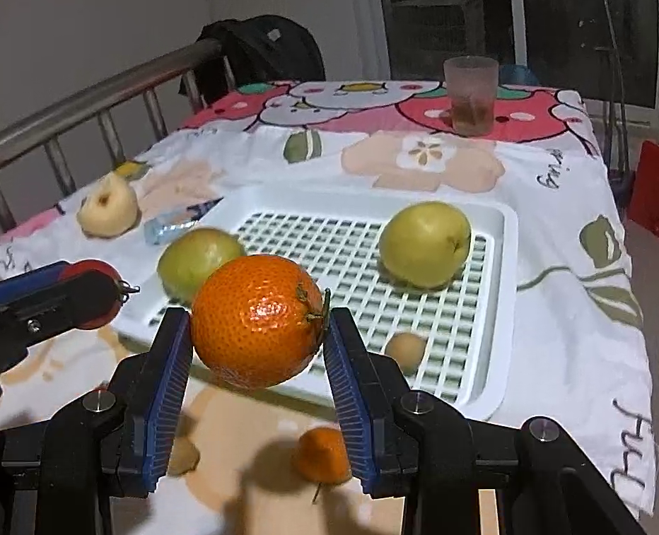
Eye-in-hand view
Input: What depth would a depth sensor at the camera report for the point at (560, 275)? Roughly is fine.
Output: 34cm
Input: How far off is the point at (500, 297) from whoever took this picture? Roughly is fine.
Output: 31cm
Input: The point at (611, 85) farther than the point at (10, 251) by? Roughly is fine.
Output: 112cm
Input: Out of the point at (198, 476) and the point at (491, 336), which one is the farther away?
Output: the point at (491, 336)
